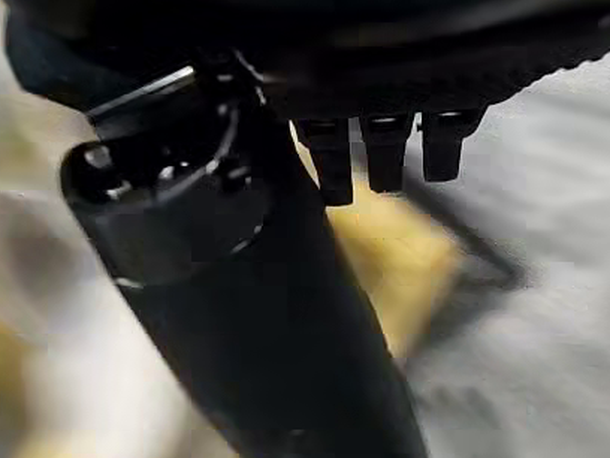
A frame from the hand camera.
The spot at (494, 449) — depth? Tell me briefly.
The spot at (494, 449) sits 0.294 m from the camera.
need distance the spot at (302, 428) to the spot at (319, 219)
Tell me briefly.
Measured point to point, the spot at (302, 428) and the spot at (319, 219) are 0.038 m apart.
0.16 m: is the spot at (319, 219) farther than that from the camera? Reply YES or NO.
NO
